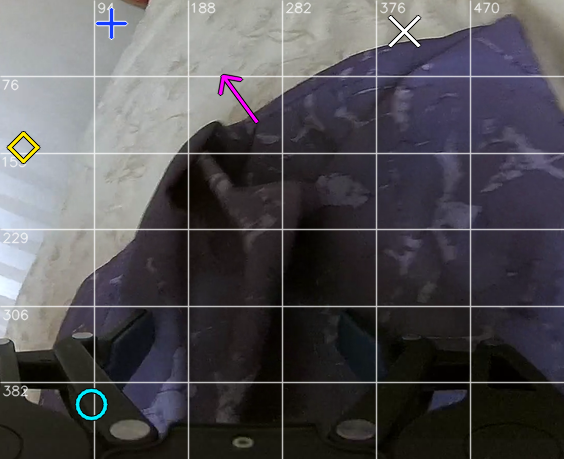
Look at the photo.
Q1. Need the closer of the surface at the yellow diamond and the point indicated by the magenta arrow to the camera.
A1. point indicated by the magenta arrow

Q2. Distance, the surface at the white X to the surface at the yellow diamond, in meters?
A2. 1.417

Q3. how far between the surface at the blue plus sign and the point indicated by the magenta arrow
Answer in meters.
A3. 1.341

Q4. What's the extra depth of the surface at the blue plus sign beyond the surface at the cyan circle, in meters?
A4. 1.219

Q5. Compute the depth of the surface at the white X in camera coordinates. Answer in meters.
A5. 0.180

